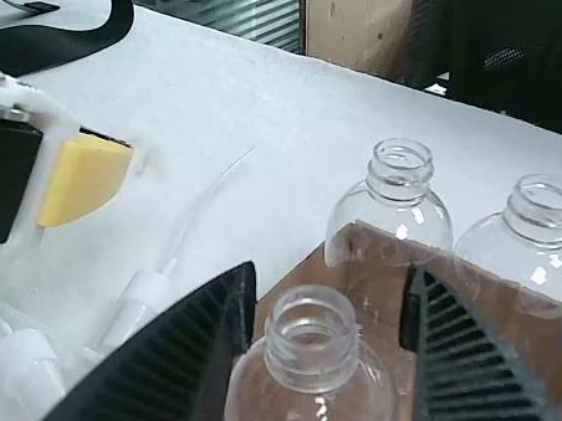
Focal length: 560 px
| shallower of the point at (14, 162) and the point at (400, 54) | point at (14, 162) |
| shallower of the point at (108, 266) and the point at (545, 52) | point at (108, 266) |
| shallower of the point at (239, 108) and the point at (255, 221) | point at (255, 221) |
| depth at the point at (238, 211) (millimetres) | 323 |
